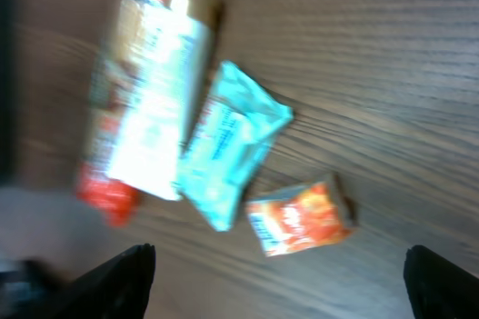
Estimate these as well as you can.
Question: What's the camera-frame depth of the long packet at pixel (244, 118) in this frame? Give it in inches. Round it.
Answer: roughly 10 inches

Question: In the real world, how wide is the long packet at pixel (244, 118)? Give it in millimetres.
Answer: roughly 64 millimetres

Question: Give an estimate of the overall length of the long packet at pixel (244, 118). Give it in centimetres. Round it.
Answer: roughly 12 centimetres

